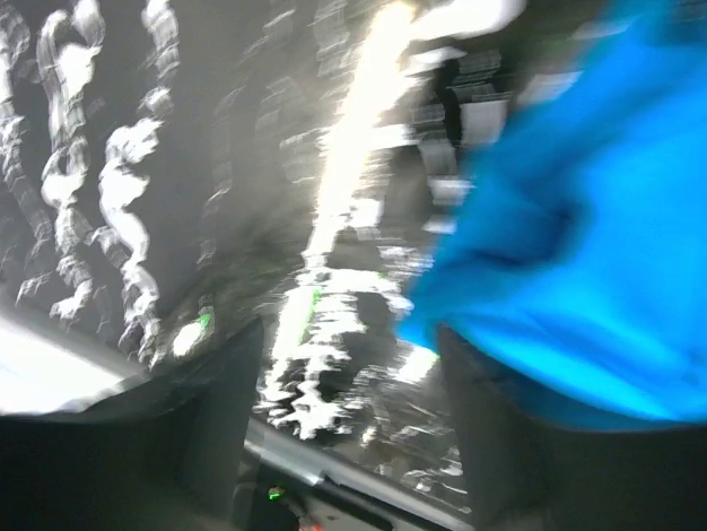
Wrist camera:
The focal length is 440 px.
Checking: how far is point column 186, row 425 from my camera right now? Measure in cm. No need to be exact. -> Around 7 cm
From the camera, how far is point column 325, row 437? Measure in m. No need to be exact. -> Around 0.31 m
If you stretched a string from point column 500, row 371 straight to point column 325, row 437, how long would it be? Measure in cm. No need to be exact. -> Around 25 cm
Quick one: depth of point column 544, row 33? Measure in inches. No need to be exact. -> Around 6 in
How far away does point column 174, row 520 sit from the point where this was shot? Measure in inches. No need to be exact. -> Around 3 in
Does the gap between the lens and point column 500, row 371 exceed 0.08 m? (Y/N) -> Y
